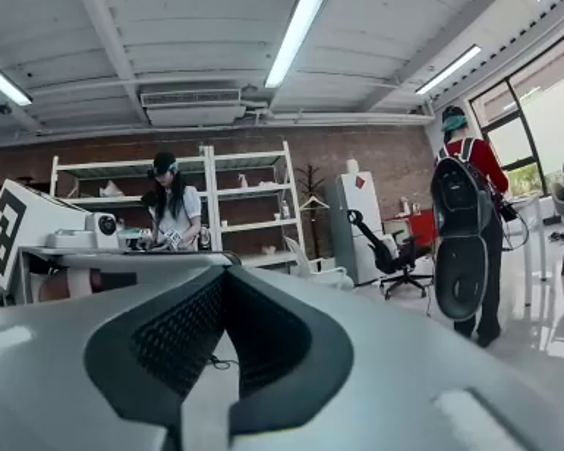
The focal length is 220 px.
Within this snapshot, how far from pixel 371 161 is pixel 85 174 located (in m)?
4.596

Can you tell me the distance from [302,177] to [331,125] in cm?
117.0

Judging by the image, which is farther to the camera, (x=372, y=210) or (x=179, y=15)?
(x=372, y=210)

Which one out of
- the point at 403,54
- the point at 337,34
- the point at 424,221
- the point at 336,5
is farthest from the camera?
the point at 424,221

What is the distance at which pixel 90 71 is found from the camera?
1.451 m

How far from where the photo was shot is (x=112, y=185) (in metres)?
2.201

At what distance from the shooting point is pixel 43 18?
603 millimetres

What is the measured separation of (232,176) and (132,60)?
1.999 meters

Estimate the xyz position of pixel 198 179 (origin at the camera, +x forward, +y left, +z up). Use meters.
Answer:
(2.923, 1.163, 0.616)

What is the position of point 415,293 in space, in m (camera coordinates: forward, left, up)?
(2.386, -1.429, -0.779)

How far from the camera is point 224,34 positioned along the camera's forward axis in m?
1.578

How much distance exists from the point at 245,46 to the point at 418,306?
313.3 cm

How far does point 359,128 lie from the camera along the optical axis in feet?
12.784

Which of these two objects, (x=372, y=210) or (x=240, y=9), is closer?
(x=240, y=9)

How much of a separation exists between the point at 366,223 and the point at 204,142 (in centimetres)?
256.4

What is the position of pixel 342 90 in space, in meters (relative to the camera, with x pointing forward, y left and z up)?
(3.168, -1.069, 2.096)

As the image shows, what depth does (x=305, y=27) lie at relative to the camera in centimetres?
134.9

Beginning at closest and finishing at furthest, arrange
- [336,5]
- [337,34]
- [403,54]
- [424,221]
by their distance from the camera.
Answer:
[336,5], [337,34], [403,54], [424,221]

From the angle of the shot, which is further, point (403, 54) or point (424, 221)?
point (424, 221)

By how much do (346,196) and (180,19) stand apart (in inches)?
110.10

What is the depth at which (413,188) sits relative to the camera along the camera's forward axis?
4.237 metres

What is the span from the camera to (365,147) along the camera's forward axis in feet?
12.808

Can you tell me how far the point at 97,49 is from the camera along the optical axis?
1210 millimetres
